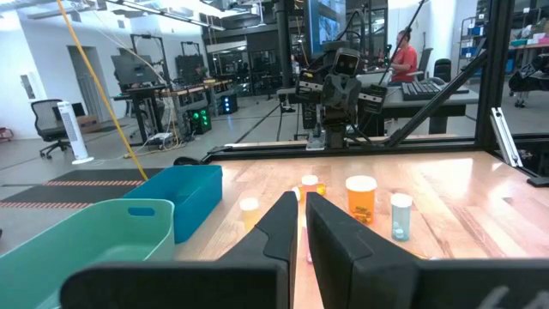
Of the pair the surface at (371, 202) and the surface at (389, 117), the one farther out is the surface at (389, 117).
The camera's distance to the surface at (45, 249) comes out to 13 inches.
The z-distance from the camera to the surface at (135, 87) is 159 inches.
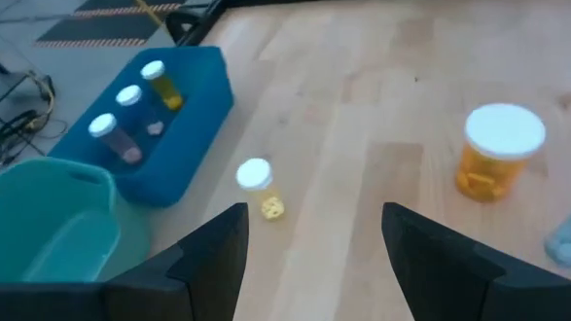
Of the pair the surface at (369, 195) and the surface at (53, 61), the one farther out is the surface at (53, 61).
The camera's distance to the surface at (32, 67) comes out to 106 inches.
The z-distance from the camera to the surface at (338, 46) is 16 inches.
